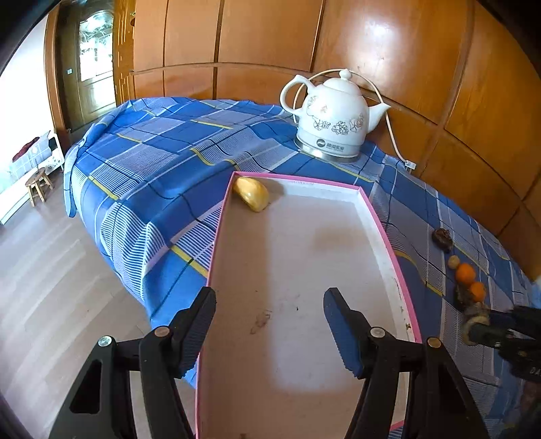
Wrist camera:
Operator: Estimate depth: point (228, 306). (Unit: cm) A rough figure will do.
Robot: 18 centimeters.
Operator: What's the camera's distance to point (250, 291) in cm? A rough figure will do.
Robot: 19 centimeters.
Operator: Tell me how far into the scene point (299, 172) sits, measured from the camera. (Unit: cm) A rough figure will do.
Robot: 35 centimeters.
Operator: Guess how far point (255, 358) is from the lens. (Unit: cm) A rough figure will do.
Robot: 15 centimeters.
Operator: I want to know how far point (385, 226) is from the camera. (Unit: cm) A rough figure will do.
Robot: 27 centimeters.
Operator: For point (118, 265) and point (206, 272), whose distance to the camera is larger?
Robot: Point (118, 265).
